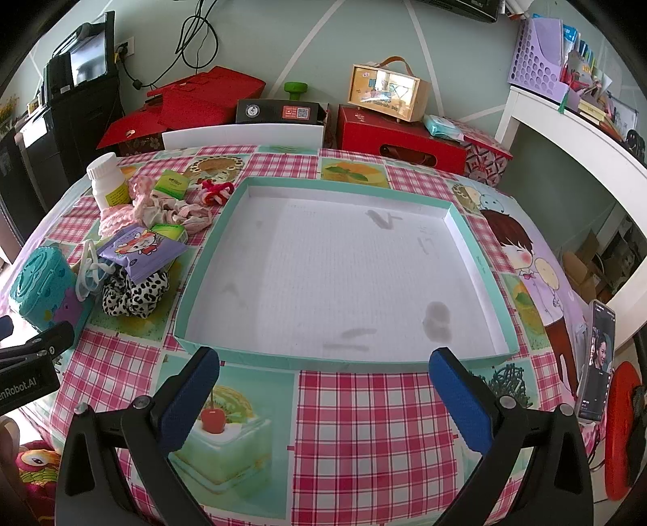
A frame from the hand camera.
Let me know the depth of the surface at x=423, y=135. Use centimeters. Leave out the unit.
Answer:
50.5
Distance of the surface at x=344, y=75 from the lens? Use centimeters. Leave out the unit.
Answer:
57.2
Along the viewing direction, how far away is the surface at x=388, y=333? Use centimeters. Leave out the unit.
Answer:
20.4
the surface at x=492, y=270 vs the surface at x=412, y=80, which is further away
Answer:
surface at x=412, y=80
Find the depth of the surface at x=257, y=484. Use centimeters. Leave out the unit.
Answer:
11.9
